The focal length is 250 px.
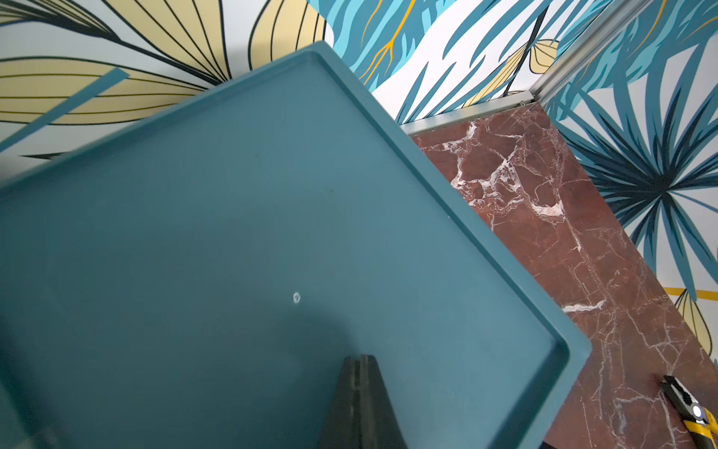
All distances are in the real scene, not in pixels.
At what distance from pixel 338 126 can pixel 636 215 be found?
2.104ft

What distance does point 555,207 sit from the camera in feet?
1.425

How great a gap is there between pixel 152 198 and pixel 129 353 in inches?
2.48

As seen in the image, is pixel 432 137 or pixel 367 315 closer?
pixel 367 315

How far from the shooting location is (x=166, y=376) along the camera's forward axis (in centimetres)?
9.8

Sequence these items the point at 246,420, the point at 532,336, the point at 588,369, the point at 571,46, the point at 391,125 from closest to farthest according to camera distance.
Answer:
the point at 246,420
the point at 532,336
the point at 391,125
the point at 588,369
the point at 571,46

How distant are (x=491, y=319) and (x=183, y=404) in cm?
13.3

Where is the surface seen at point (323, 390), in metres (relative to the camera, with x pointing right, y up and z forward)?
(-0.014, -0.063, 0.101)

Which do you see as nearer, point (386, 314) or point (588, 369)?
point (386, 314)

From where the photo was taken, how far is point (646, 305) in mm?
405

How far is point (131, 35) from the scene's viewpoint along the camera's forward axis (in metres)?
0.191

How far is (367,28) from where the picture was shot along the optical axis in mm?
270

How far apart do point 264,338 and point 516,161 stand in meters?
0.495

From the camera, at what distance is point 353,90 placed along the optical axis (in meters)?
0.149

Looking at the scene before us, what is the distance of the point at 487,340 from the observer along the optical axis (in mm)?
113

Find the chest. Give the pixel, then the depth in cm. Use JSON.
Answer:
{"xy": [271, 194], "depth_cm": 12.6}

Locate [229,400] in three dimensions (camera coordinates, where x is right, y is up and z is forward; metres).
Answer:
(-0.050, -0.064, 0.097)

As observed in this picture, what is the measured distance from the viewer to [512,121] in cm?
48.1
